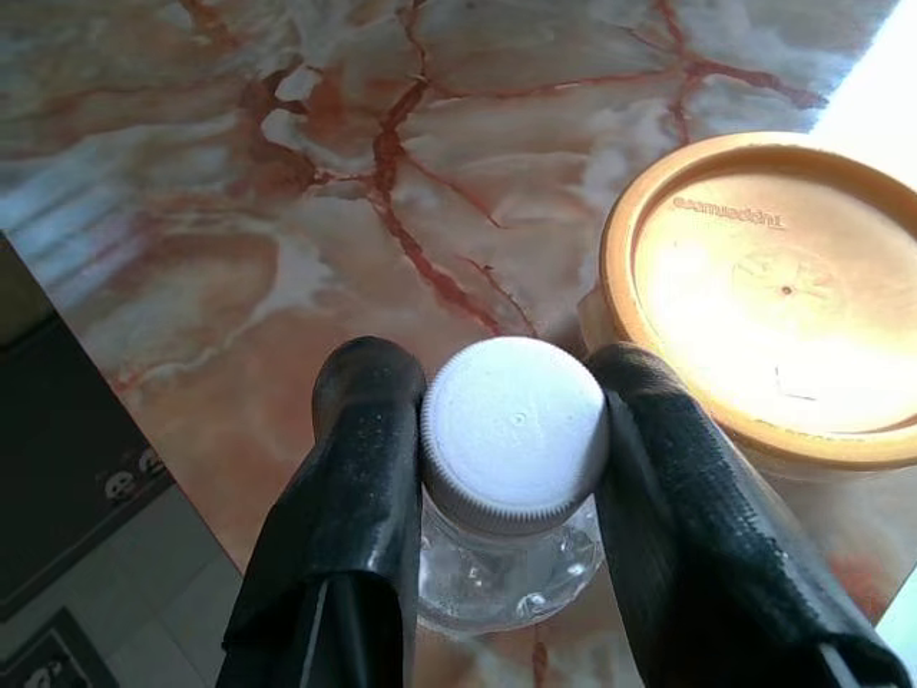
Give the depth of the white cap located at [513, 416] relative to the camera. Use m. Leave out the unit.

0.085

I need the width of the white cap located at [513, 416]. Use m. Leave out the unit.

0.027

